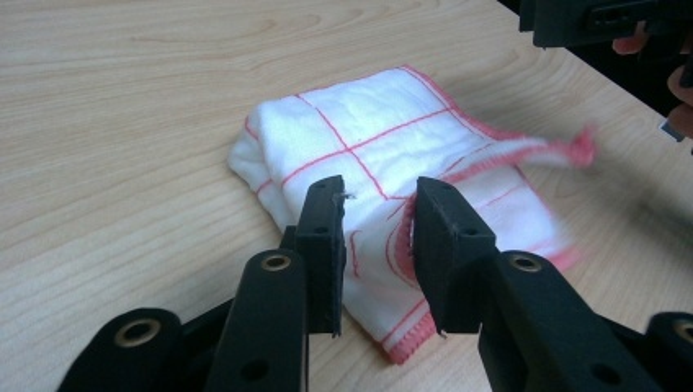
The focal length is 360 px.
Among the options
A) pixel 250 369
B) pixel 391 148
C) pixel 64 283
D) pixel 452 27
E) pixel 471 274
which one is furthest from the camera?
pixel 452 27

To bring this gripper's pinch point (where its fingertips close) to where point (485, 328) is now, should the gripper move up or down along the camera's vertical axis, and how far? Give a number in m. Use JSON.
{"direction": "down", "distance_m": 0.026}

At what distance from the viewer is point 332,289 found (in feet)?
0.258

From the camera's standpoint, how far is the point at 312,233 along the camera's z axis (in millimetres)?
76

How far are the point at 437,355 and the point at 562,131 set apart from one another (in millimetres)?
230

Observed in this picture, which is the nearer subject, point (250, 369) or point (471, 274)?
point (250, 369)

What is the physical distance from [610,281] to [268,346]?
0.218 metres

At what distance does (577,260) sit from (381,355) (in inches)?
5.36

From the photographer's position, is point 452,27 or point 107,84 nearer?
point 107,84

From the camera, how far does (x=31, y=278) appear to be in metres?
0.122

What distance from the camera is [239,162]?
166 mm

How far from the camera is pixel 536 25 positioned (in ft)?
0.539

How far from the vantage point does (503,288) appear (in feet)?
0.215

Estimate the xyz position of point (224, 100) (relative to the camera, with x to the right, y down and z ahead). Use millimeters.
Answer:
(-69, -54, 200)

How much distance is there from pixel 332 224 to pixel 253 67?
0.178 m

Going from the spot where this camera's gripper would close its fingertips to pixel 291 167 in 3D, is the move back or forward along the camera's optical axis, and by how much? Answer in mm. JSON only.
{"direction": "forward", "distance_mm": 37}

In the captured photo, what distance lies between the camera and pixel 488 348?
0.071 m

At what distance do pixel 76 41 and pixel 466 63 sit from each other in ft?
0.925

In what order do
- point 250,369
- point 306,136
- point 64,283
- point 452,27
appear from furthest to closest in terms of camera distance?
point 452,27 > point 306,136 > point 64,283 > point 250,369

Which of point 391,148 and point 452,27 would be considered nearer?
point 391,148

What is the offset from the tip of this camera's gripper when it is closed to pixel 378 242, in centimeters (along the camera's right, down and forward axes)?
(0.1, 1.4, 0.7)

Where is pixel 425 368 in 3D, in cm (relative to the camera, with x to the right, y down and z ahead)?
(3.1, 6.8, 14.1)

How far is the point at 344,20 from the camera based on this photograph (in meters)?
0.296

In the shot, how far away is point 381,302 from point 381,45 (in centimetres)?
22.9

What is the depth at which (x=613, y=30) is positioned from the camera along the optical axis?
0.518ft

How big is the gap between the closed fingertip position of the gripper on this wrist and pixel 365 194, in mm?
48

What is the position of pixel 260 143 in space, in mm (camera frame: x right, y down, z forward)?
(-37, -23, 155)
